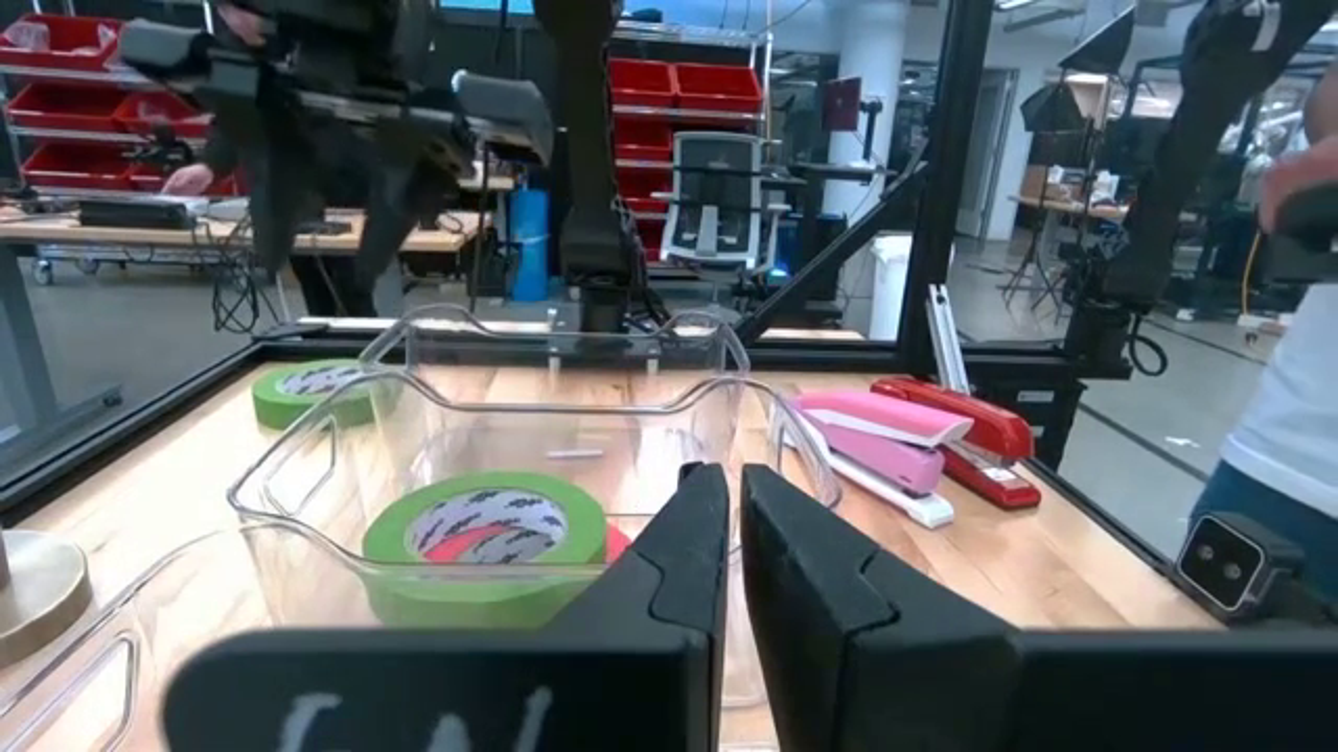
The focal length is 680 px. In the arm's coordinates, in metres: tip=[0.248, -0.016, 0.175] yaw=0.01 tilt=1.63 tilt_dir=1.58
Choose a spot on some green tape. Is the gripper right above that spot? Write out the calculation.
Green tape: at (532, 502)
Where the gripper would land: below the picture
Offset right in the picture ≈ -0.082 m
Offset up in the picture ≈ 0.244 m
Picture right, in the arm's axes = (cos(yaw), sin(yaw)) = (cos(0.01), sin(0.01)) = (1.000, 0.010)
Picture up, in the arm's axes = (-sin(yaw), cos(yaw)) = (-0.010, 1.000)
Move = offset right × picture right + offset up × picture up = -0.082 × (1.000, 0.010) + 0.244 × (-0.010, 1.000) = (-0.084, 0.243) m
Target = tip + move = (0.248, -0.016) + (-0.084, 0.243) = (0.164, 0.227) m
Length of the move = √((-0.084)² + 0.243²) = 0.257 m
Lined up (within 0.02 m)? 0.257 ≥ 0.02, so no
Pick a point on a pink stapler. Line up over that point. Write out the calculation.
Pink stapler: at (885, 435)
Where the gripper would land: below the picture
Offset right in the picture ≈ 0.152 m
Offset up in the picture ≈ 0.362 m
Picture right, in the arm's axes = (cos(yaw), sin(yaw)) = (cos(0.01), sin(0.01)) = (1.000, 0.010)
Picture up, in the arm's axes = (-sin(yaw), cos(yaw)) = (-0.010, 1.000)
Move = offset right × picture right + offset up × picture up = 0.152 × (1.000, 0.010) + 0.362 × (-0.010, 1.000) = (0.148, 0.364) m
Target = tip + move = (0.248, -0.016) + (0.148, 0.364) = (0.396, 0.348) m
Length of the move = √(0.148² + 0.364²) = 0.393 m
Lined up already (within 0.02 m)? 0.393 ≥ 0.02, so no
